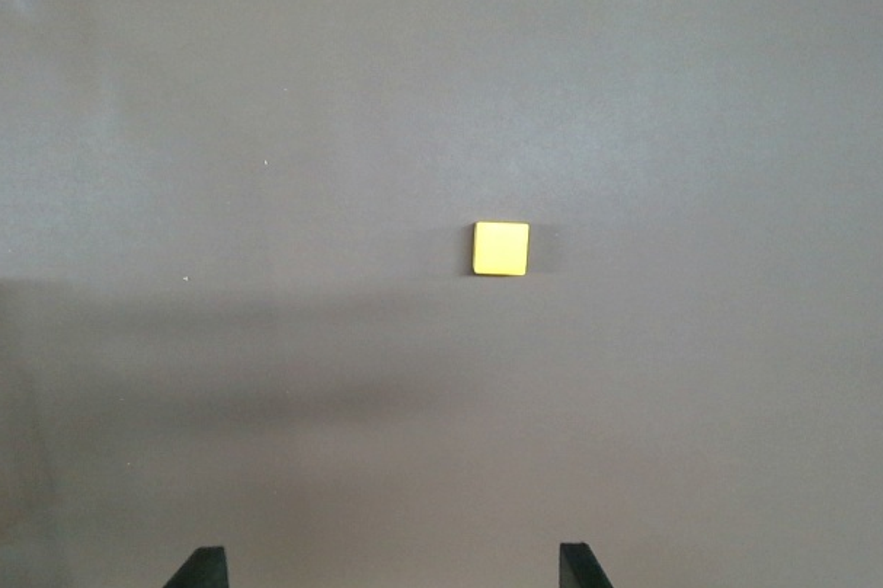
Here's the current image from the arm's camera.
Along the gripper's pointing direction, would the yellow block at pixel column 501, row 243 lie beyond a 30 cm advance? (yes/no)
Yes
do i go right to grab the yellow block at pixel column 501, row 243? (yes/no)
Yes
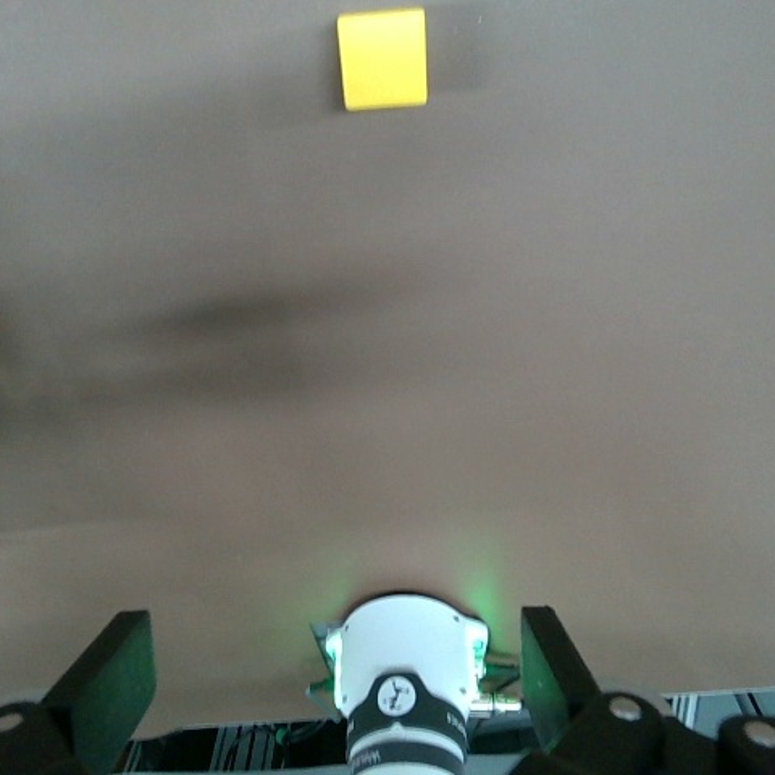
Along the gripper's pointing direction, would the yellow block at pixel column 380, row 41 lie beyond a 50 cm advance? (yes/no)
No
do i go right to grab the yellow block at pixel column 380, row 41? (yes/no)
Yes
